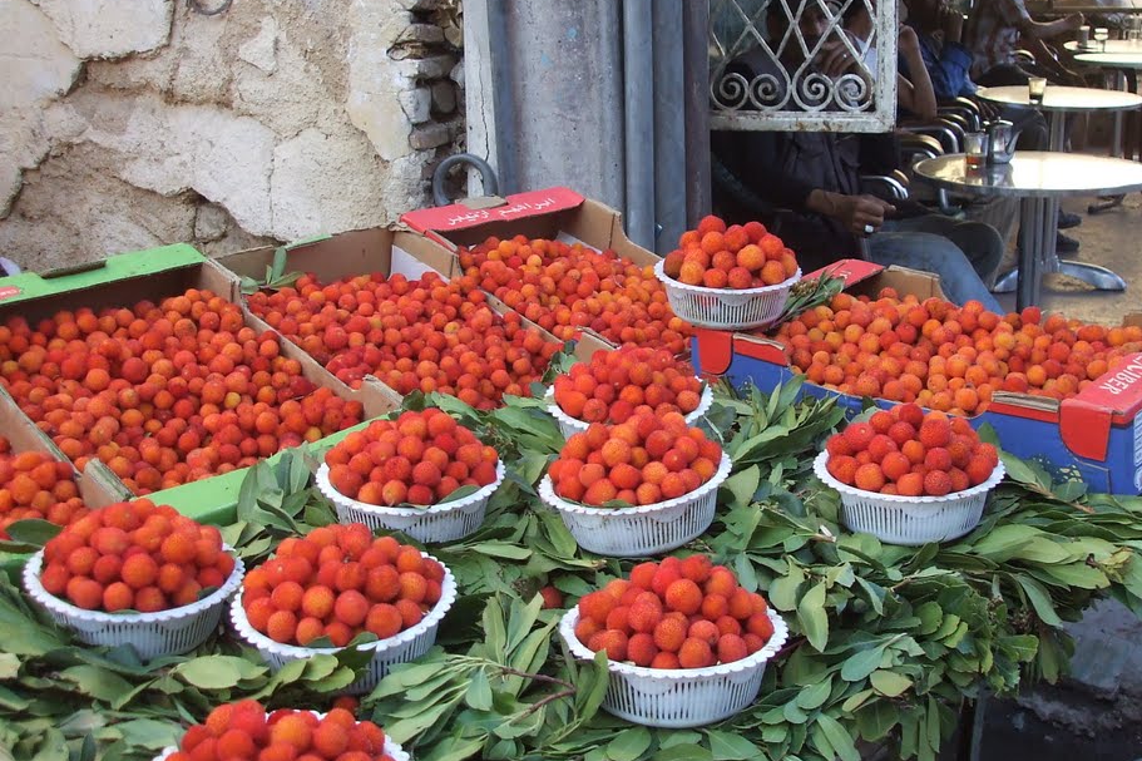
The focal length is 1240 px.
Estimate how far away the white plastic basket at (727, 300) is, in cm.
252.0
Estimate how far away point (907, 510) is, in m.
1.91
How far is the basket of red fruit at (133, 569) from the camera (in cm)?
162.5
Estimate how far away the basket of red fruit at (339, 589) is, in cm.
159.8
